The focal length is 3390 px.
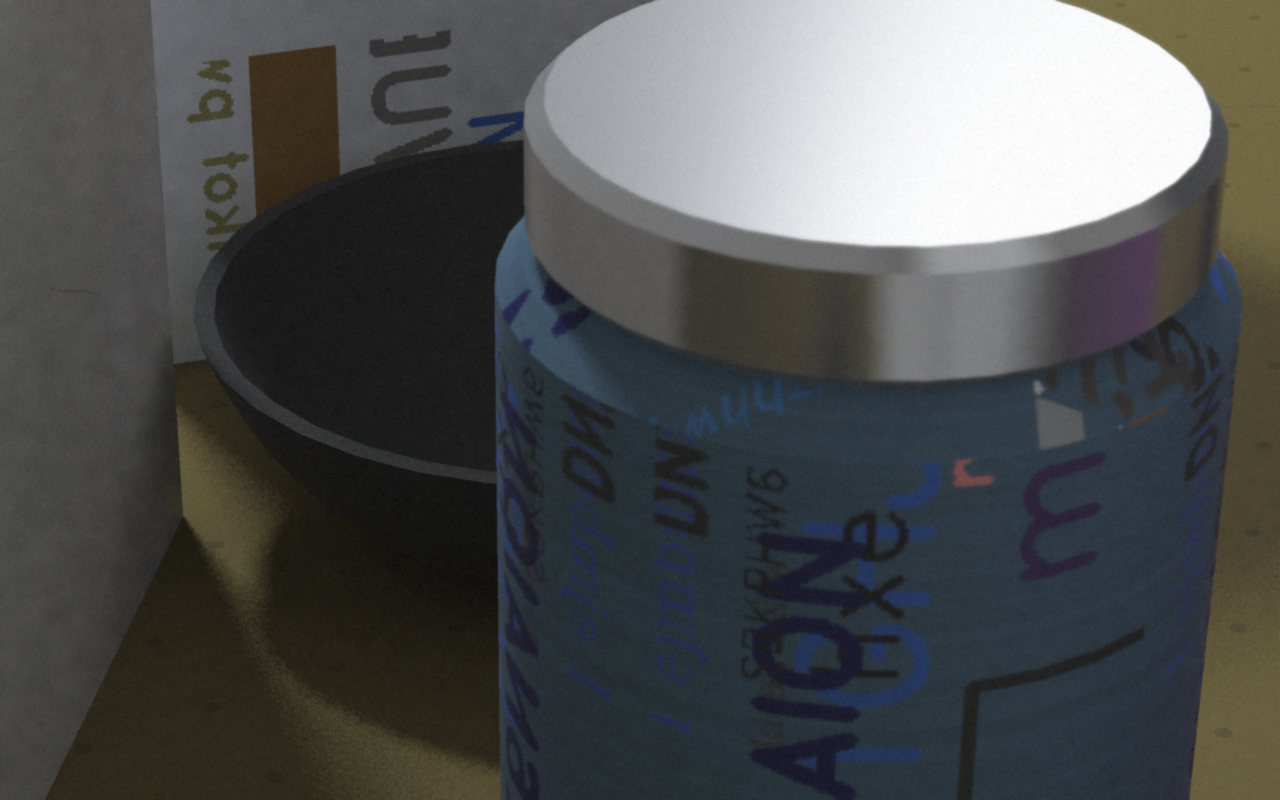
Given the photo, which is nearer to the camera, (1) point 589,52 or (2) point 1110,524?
(2) point 1110,524

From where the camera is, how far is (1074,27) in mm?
354

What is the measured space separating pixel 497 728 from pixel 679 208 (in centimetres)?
16.3

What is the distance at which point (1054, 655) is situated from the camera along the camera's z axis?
329 millimetres

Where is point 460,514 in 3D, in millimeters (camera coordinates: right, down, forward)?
(-24, 16, 460)

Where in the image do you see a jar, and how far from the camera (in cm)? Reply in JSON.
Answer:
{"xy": [861, 407], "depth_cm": 31.5}

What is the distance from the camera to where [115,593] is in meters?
0.476

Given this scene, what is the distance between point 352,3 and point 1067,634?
0.781ft

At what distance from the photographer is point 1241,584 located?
0.498 m

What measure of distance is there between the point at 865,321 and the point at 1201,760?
0.168 metres

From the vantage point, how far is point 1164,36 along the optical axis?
67.9 centimetres

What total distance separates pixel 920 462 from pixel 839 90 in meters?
0.045

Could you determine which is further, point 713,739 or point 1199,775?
point 1199,775

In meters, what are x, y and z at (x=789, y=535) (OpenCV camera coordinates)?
(0.014, 0.013, 0.319)

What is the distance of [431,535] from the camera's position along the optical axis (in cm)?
46.8

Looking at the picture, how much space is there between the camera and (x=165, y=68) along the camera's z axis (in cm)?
52.8

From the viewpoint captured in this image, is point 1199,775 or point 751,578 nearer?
point 751,578

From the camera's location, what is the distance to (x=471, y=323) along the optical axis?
542 millimetres
